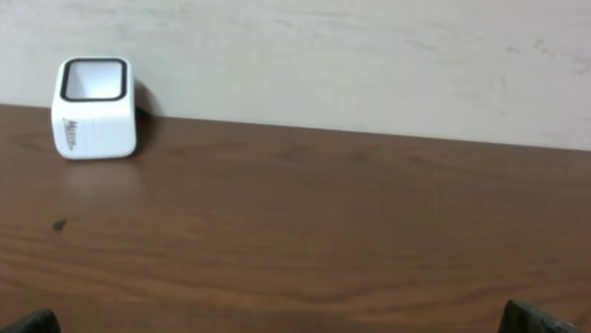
Is point (116, 199) farther from the camera than point (100, 325)? (yes/no) Answer: yes
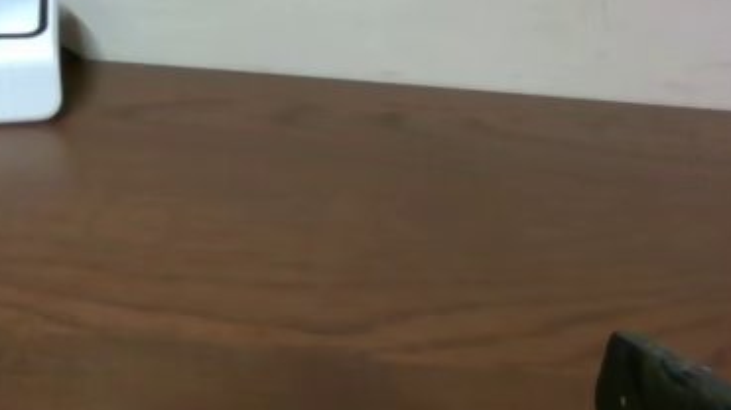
Is point (609, 164) farther from the camera than point (400, 353)? (yes/no) Answer: yes
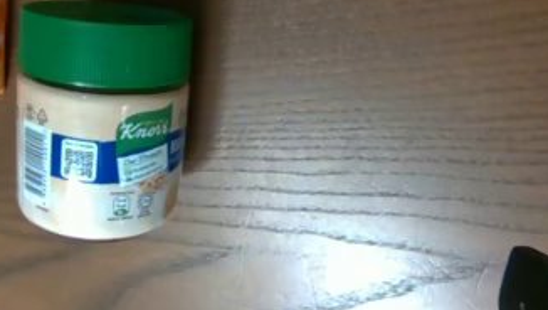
Is point (478, 80) farther from the camera than point (7, 177)? (yes/no) Answer: no
